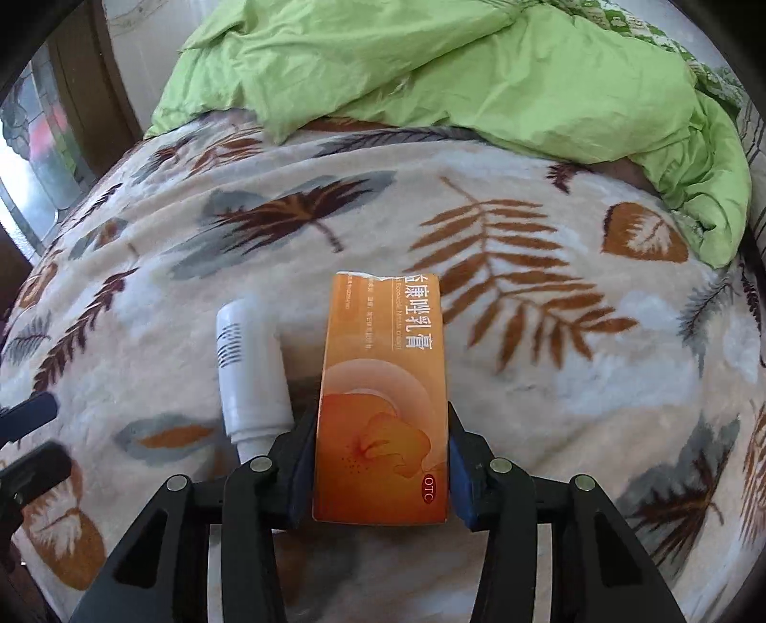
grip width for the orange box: 0.044 metres.
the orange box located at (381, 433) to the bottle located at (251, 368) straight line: 0.059 metres.
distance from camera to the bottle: 0.112 metres.
